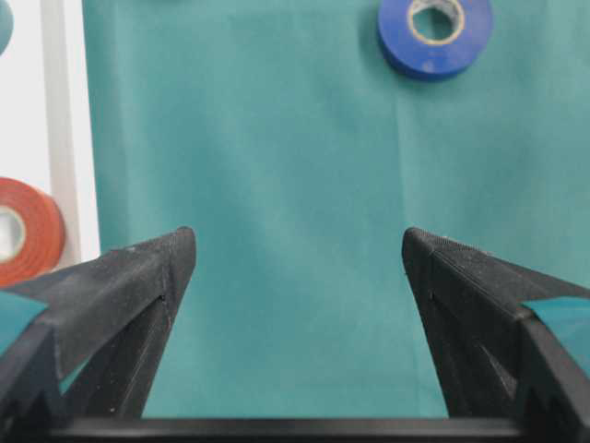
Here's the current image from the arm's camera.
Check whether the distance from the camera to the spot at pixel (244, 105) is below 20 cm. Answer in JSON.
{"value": false}
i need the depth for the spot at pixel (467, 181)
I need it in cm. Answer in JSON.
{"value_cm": 39.4}
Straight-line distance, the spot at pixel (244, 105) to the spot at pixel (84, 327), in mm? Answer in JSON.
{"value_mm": 315}
